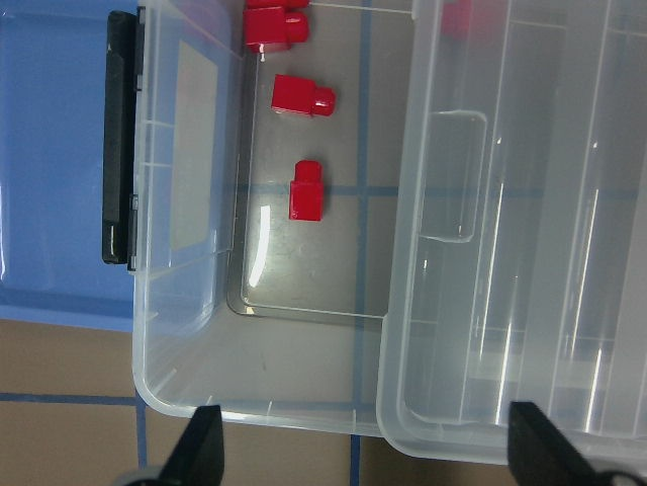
How far ahead along the tool axis is the blocks seen at column 305, row 191 from the TCP? -> 29.2cm in the pointing direction.
how far left or right do the fingers have to go to be in line with the blocks seen at column 305, row 191 -> Roughly 3.4cm to the left for the blocks seen at column 305, row 191.
